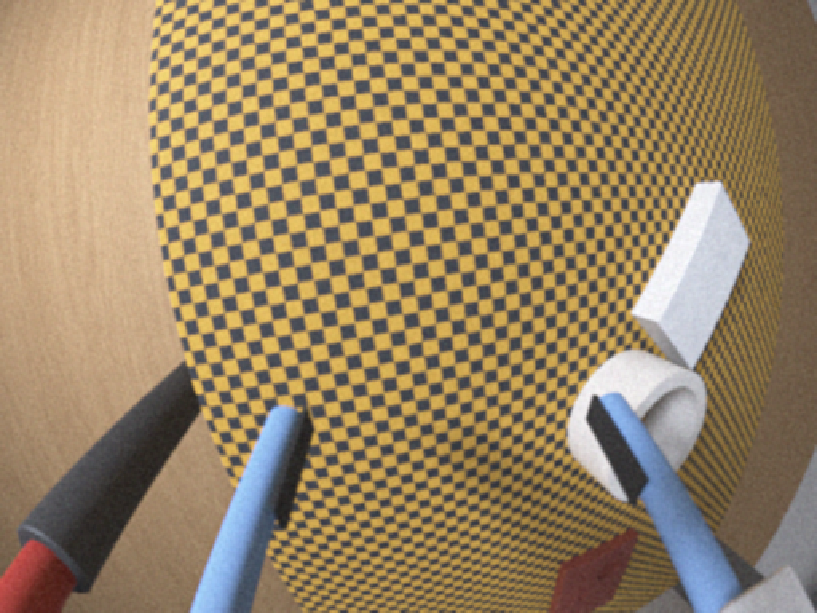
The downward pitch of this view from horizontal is 75 deg.
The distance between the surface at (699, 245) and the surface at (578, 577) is 31.0 cm.
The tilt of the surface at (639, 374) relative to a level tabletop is 90 deg.
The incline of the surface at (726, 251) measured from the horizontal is 0 deg.
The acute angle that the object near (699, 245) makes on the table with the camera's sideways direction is 53 deg.
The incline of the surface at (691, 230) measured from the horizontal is 89 deg.
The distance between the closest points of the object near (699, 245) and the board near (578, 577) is 18.9 cm.
